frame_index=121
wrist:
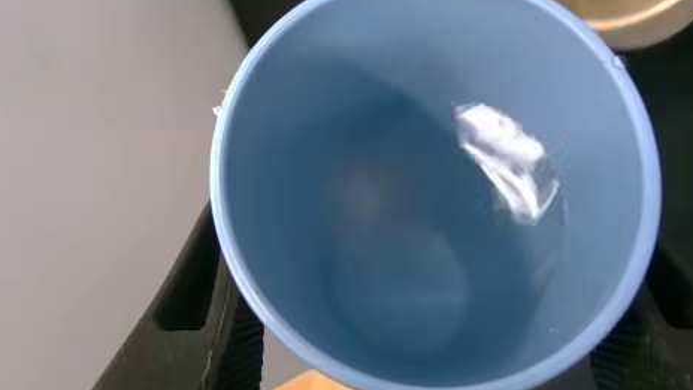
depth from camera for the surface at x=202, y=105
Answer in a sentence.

The surface at x=202, y=105 has a depth from the camera of 40.6 cm.

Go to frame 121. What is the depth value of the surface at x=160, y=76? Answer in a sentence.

In camera coordinates, the surface at x=160, y=76 has a depth of 38.9 cm.

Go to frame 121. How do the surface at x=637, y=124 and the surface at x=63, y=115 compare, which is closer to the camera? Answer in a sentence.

Comparing how far the surface at x=637, y=124 and the surface at x=63, y=115 are from the camera, the nearer is the surface at x=637, y=124.

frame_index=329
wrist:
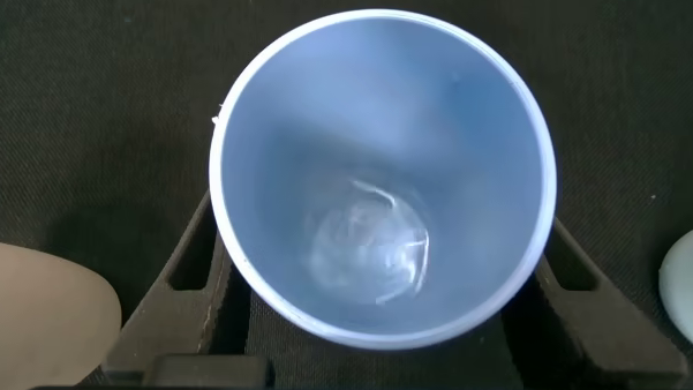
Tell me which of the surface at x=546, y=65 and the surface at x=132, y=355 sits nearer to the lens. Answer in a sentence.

Comparing the surface at x=546, y=65 with the surface at x=132, y=355, the nearer to the camera is the surface at x=132, y=355.

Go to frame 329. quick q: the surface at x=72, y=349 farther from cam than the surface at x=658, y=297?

no

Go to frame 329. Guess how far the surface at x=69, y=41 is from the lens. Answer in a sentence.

The distance between the lens and the surface at x=69, y=41 is 22.1 cm.

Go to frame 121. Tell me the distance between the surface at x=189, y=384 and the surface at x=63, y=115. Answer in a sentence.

As the crow flies, the surface at x=189, y=384 to the surface at x=63, y=115 is 33.1 cm.

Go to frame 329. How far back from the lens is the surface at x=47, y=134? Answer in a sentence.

The camera is separated from the surface at x=47, y=134 by 20.8 cm.

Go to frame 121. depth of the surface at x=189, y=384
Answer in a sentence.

The z-distance from the camera to the surface at x=189, y=384 is 7.1 cm.

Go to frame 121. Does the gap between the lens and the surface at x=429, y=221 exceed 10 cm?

yes

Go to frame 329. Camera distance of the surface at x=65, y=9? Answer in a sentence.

The distance between the lens and the surface at x=65, y=9 is 22.6 cm.

